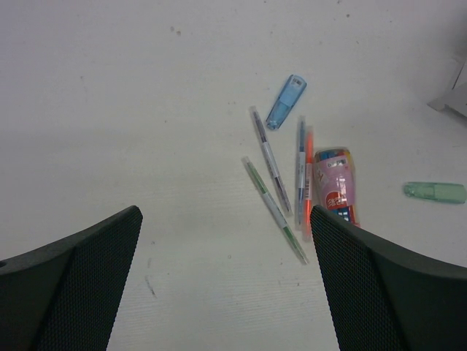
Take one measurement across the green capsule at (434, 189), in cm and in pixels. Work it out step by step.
Physical size: about 2.6 cm
Edges: (434, 201), (435, 182)
Apparent size = sqrt((435 - 434)^2 + (201 - 182)^2) = 19 px
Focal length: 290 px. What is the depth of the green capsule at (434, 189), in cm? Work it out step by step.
Distance from the camera = focal length * physical size / apparent size = 290 * 2.6 / 19 = 39.7 cm
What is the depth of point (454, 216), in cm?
39.0
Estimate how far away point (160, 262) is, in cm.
33.4
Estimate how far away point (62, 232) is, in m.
0.328
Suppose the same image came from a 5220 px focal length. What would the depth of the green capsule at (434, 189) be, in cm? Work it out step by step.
Distance from the camera = focal length * physical size / apparent size = 5220 * 2.6 / 19 = 714.3 cm
